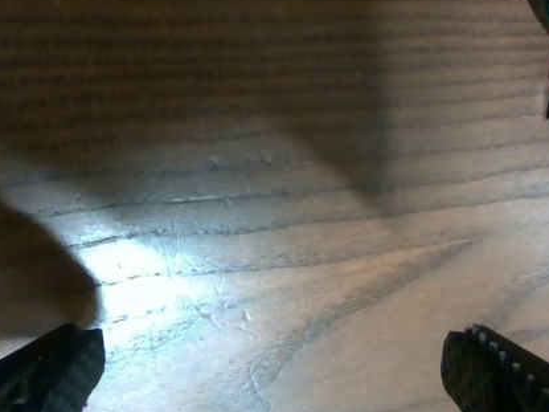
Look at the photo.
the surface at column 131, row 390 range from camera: 115 mm
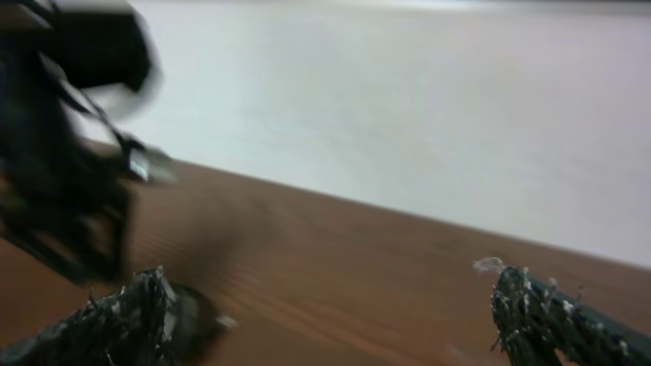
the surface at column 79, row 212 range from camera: 240 mm
